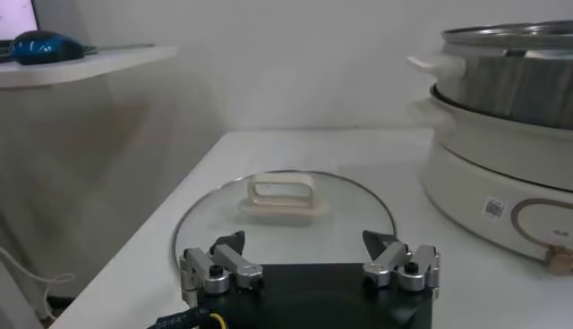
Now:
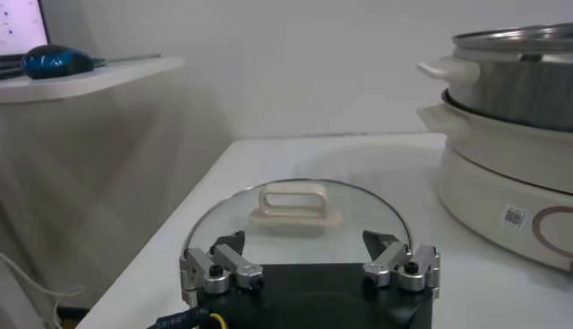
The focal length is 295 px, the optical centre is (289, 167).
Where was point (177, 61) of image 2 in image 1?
[170, 50]
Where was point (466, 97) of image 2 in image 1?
[452, 92]
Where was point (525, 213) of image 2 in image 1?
[504, 204]
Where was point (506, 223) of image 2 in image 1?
[486, 215]
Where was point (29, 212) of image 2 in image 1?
[18, 201]
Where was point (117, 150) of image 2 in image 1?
[109, 140]
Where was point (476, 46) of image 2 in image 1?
[463, 41]
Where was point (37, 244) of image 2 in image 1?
[27, 233]
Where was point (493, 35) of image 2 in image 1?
[482, 31]
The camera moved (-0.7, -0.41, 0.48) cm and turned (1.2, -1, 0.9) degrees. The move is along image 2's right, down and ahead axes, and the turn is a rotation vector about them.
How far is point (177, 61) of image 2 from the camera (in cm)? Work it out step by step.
In image 1: (170, 50)
Lens distortion: small
Without the rotation = (170, 50) rotated by (-1.2, 1, -0.9) degrees = (175, 60)
Shift in x = 175 - 177 = -2 px, too small to triangulate
Depth ~ 57.4 cm
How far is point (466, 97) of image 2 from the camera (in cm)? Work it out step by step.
In image 1: (452, 92)
Lens distortion: small
Without the rotation = (452, 92) rotated by (-1.2, 1, -0.9) degrees = (457, 95)
Shift in x = 457 - 466 = -9 px, too small to triangulate
Depth ~ 32.0 cm
